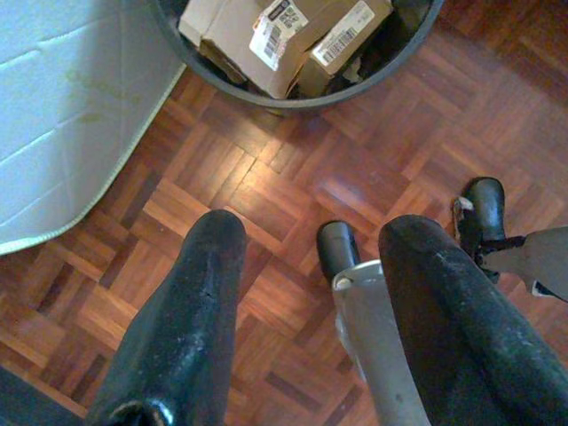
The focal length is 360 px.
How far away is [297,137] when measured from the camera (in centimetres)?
66.4

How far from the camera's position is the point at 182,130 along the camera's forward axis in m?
0.676

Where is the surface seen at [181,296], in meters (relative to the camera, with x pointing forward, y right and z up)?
(0.063, -0.019, -0.015)

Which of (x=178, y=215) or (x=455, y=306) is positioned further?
(x=178, y=215)

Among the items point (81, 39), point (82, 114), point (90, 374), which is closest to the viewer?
point (81, 39)

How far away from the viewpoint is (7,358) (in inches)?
28.82

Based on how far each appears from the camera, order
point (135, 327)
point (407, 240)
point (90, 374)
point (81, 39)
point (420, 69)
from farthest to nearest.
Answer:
point (90, 374), point (420, 69), point (81, 39), point (407, 240), point (135, 327)

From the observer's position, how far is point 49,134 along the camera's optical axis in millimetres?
479

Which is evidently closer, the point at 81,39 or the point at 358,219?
the point at 81,39

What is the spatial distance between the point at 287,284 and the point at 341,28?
0.451 meters

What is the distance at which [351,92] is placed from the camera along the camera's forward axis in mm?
381

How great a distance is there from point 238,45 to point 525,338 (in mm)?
445

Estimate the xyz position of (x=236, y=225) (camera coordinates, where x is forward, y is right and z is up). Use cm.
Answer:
(9.7, -1.4, -0.4)

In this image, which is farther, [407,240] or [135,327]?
[407,240]

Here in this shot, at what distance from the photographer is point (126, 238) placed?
0.702 metres

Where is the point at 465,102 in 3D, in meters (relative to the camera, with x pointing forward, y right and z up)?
(0.638, 0.318, 0.196)

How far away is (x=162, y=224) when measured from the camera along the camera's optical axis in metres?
0.698

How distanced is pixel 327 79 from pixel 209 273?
1.424 ft

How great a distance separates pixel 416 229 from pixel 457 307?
0.030 m

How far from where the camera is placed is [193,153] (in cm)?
68.1

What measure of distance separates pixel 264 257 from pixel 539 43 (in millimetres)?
616

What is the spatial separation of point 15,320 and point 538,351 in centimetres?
91.7

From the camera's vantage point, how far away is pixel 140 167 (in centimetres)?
68.6
